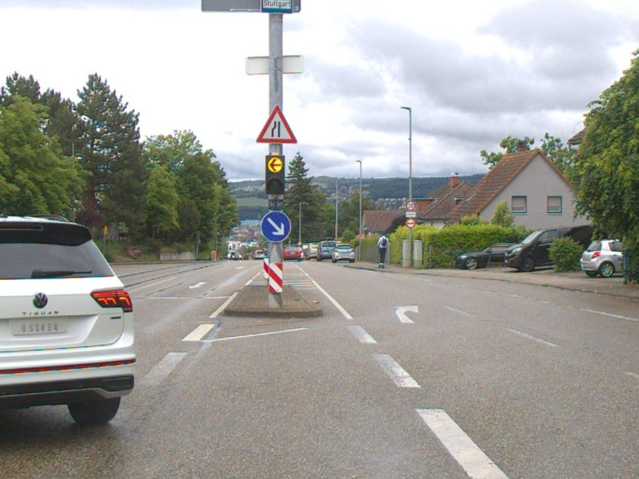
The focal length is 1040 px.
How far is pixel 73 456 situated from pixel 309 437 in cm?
174

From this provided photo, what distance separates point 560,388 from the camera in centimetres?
1046

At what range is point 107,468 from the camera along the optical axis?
23.5 feet

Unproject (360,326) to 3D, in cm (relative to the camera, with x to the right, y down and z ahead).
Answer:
(69, 141, 1776)

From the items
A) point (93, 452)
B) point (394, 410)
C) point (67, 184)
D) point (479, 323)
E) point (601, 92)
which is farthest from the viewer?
point (67, 184)

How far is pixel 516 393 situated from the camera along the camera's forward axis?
33.4 feet

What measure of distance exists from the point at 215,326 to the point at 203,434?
959cm

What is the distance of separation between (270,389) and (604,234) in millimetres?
25480

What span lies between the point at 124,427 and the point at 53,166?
2527 inches

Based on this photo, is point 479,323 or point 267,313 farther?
point 267,313

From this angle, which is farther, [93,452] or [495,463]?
[93,452]

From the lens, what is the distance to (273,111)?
67.5 feet

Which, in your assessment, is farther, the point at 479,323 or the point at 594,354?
the point at 479,323

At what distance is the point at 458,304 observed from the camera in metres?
23.9

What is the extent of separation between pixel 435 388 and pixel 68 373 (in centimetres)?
443

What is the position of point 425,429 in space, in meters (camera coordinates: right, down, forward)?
(0.83, 1.41, 8.12)

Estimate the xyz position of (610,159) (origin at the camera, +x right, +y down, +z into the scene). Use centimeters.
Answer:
(918, -240, 3269)

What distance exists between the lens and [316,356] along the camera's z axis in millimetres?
13082

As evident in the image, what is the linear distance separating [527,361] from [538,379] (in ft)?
5.81

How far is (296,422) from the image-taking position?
334 inches

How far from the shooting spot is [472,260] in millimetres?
54738

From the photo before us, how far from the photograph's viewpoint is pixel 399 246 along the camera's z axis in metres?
66.8

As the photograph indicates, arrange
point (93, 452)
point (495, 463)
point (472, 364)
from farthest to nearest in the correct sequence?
1. point (472, 364)
2. point (93, 452)
3. point (495, 463)
